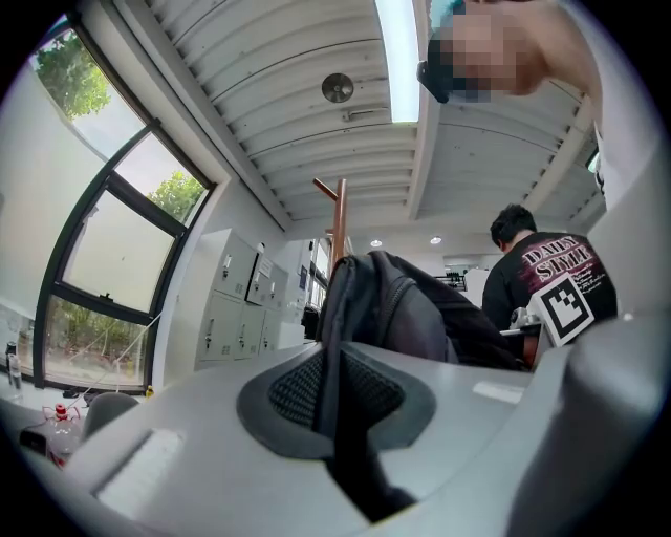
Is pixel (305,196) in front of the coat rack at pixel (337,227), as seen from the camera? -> Nope
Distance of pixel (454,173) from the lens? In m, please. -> 1.436 m, roughly.
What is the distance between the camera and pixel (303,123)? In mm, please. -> Close to 1143 mm.
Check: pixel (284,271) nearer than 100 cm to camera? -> Nope
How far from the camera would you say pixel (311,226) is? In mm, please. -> Around 2419 mm.
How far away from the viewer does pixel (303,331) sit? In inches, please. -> Pixel (303,331) sits about 80.1 in away.
